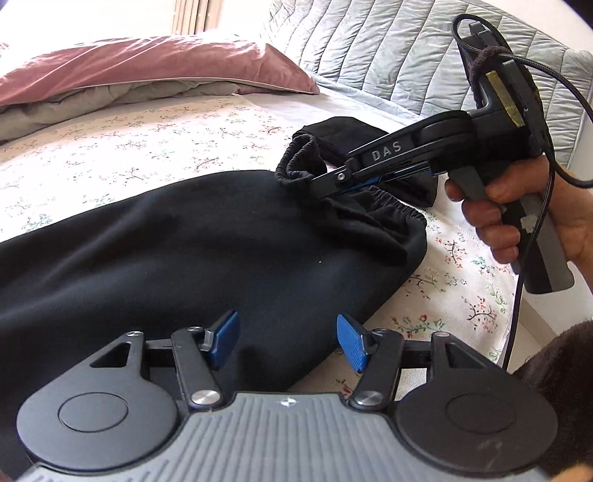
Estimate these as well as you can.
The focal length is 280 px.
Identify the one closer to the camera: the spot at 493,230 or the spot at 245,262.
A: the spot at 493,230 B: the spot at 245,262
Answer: A
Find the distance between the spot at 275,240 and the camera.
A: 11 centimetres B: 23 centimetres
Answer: B
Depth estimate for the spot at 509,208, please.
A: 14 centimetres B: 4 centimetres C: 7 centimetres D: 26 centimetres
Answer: A
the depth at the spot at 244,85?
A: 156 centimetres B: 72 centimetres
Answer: B
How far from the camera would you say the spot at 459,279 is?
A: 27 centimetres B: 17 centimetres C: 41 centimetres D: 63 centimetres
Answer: A
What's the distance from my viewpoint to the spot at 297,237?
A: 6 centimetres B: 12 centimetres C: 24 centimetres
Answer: C
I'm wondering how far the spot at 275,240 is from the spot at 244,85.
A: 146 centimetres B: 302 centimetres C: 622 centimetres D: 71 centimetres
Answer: D
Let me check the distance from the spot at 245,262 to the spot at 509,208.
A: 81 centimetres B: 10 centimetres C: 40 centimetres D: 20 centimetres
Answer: D
